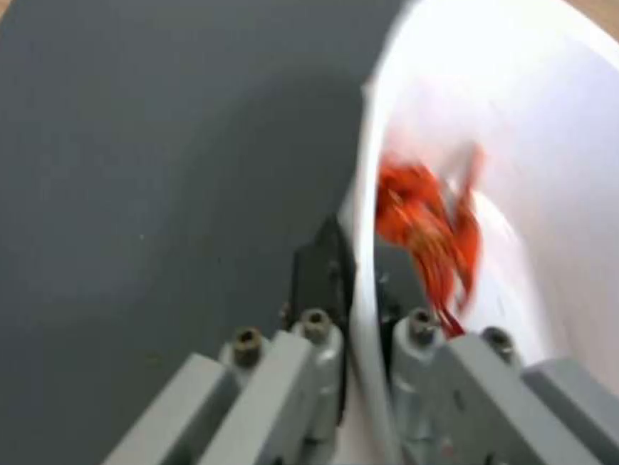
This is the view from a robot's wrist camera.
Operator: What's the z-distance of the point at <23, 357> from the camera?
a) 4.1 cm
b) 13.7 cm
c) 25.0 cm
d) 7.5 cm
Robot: b)
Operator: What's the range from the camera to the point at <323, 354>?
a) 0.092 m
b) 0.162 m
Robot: a)
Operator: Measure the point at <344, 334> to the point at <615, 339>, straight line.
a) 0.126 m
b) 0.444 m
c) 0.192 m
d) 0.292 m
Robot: c)
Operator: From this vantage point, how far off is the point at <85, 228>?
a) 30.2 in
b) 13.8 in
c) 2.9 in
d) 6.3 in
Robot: d)
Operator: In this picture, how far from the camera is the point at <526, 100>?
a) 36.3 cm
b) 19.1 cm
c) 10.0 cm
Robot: b)
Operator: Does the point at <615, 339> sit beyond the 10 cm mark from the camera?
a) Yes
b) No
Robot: a)
